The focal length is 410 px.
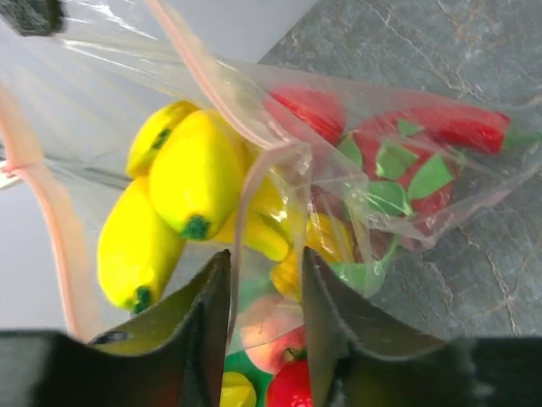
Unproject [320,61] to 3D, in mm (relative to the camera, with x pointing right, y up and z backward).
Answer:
(60, 171, -488)

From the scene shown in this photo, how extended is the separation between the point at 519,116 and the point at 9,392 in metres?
0.366

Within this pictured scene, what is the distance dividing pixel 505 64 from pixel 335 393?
1.144 feet

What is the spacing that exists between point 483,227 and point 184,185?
0.901ft

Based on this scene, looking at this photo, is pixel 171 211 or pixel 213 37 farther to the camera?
pixel 213 37

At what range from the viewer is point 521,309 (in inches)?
11.26

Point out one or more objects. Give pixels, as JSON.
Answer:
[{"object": "dragon fruit", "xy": [404, 162]}]

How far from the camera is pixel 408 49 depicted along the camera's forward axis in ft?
1.319

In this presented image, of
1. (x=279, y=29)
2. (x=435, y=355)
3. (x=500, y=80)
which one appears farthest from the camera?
(x=279, y=29)

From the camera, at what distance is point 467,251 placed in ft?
1.054

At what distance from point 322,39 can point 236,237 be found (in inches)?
16.47

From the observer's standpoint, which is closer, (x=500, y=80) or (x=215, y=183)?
(x=215, y=183)

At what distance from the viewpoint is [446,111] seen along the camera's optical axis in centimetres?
35.4

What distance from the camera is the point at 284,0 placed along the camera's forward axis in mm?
529

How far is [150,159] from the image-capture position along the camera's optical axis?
146mm

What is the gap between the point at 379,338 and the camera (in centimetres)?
7.2

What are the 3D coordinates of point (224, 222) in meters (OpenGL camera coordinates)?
(-0.015, -0.006, -0.130)

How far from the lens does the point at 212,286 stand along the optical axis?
10.6 centimetres
